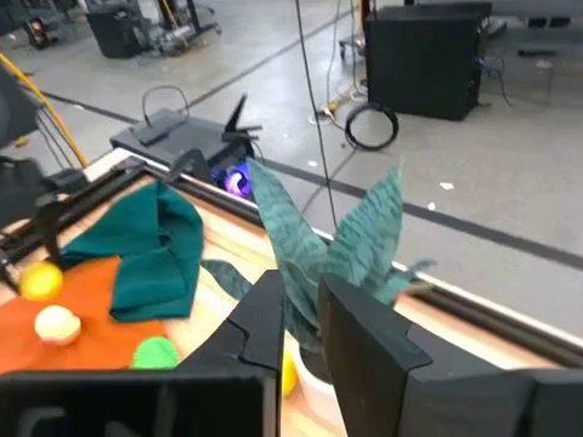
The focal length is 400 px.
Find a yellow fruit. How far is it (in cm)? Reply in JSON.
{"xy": [41, 283], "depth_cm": 41.5}
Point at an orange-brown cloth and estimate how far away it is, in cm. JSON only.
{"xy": [9, 347], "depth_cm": 52.9}
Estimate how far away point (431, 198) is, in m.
1.82
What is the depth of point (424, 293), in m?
0.47
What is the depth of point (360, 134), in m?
2.36
